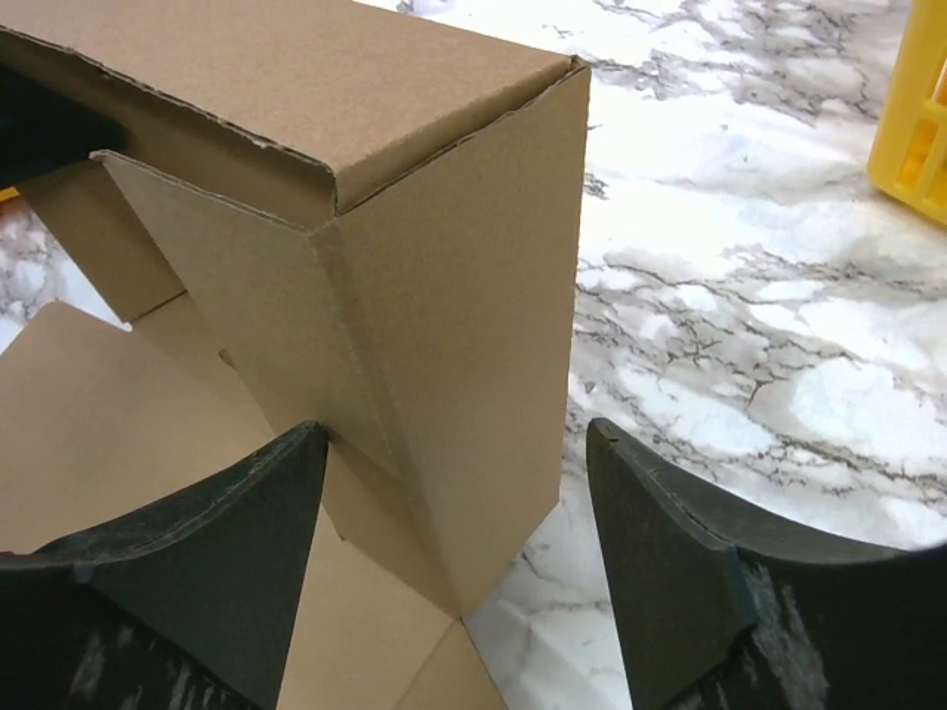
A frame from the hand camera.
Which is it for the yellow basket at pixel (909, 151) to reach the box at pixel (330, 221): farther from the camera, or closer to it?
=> Closer
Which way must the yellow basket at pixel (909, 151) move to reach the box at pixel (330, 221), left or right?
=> Left
